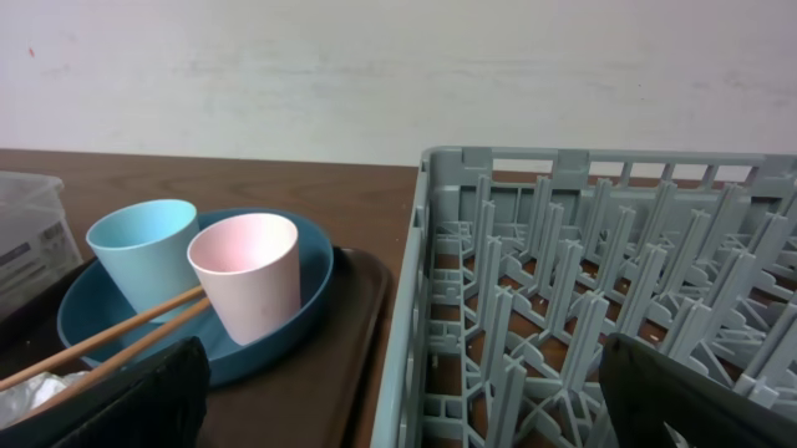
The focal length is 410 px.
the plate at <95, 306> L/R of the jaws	left
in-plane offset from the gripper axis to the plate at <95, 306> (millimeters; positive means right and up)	-232, -116
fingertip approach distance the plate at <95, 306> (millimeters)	180
